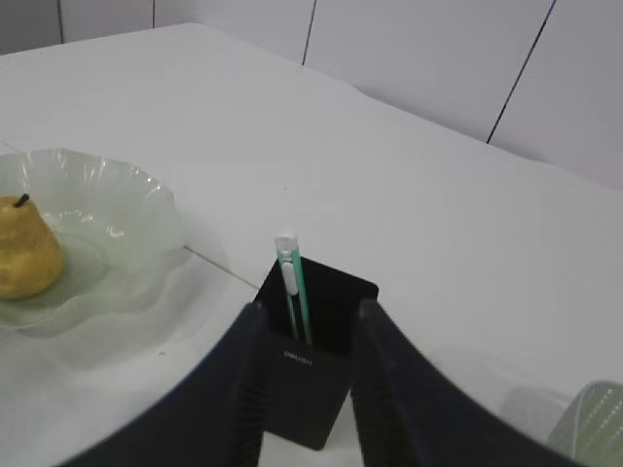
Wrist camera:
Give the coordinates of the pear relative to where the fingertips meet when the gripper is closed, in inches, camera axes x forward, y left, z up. (9.3, 8.4, 0.0)
